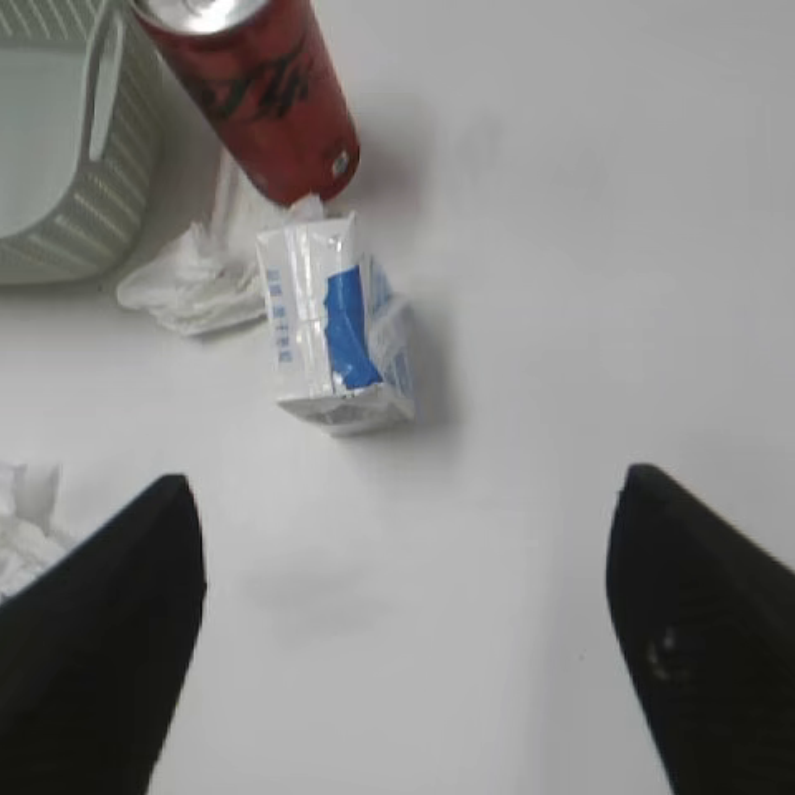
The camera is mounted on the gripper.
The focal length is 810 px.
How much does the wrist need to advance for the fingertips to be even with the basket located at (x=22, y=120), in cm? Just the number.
33.3
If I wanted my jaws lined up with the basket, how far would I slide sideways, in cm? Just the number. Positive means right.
-18.9
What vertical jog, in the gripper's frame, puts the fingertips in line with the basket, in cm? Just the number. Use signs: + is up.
1.6
